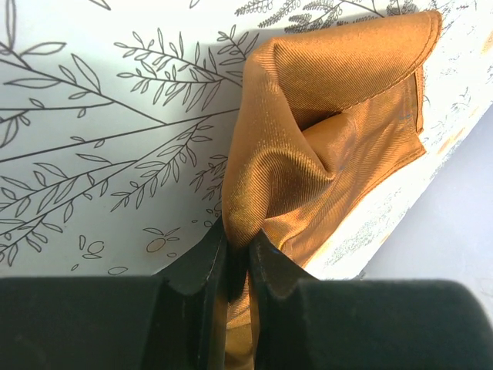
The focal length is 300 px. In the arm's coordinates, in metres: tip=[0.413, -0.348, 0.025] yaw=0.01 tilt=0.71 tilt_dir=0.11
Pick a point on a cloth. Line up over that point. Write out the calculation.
Cloth: at (329, 123)
Spot straight below the gripper: (230, 217)
Gap right in the image ≈ 0.054 m
Gap up in the image ≈ 0.037 m
Image right, in the arm's axes = (cos(yaw), sin(yaw)) = (cos(0.01), sin(0.01)) = (1.000, 0.010)
Image up, in the arm's axes = (-sin(yaw), cos(yaw)) = (-0.010, 1.000)
Move = gap right × image right + gap up × image up = 0.054 × (1.000, 0.010) + 0.037 × (-0.010, 1.000) = (0.054, 0.038) m
New position = tip + move = (0.413, -0.348) + (0.054, 0.038) = (0.467, -0.310) m
Distance to move = √(0.054² + 0.038²) = 0.066 m
Lined up before the move (within 0.02 m)? 0.066 ≥ 0.02, so no
